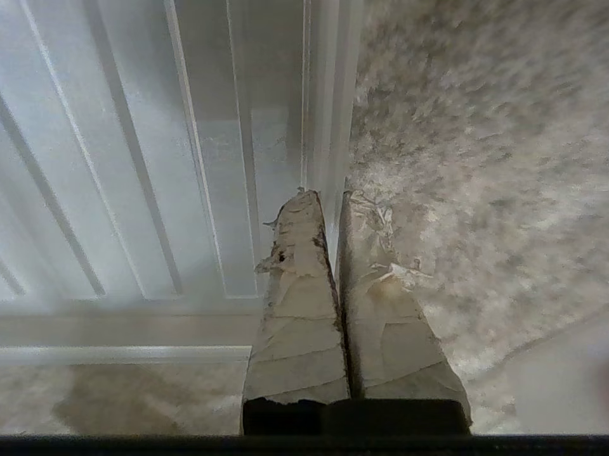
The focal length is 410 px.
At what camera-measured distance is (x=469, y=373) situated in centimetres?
25.6

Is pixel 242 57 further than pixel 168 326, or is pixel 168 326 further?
pixel 168 326

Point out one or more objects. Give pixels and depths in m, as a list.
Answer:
- lid (77,159): 0.144 m

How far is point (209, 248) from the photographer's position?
176 millimetres

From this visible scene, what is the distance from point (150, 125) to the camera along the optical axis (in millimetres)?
136

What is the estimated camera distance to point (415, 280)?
189mm

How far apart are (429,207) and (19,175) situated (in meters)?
0.156

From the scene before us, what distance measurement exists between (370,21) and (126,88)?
0.076m

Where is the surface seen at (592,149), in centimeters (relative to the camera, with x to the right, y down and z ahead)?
(10.5, -2.9, 15.1)

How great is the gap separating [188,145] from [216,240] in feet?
0.154

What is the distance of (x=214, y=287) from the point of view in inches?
7.67

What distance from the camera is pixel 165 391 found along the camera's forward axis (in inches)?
9.25

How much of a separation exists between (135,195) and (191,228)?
0.026 m

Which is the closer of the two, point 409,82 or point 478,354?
point 409,82

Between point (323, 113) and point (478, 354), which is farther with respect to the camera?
point (478, 354)

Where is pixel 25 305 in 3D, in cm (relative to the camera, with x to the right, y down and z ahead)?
(-14.1, 3.9, 20.1)

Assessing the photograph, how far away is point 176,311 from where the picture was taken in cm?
20.9

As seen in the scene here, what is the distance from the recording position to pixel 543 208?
0.169 metres
